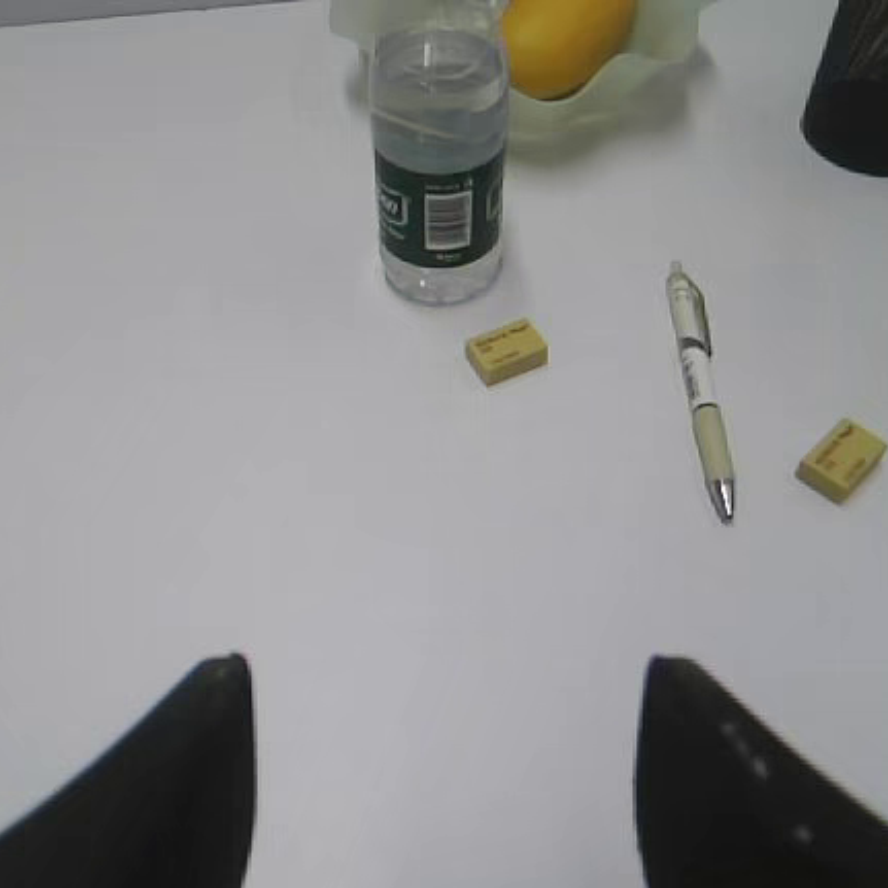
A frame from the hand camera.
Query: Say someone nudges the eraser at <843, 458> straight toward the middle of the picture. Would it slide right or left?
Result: left
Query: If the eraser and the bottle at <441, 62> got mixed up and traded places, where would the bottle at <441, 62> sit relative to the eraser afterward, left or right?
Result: right
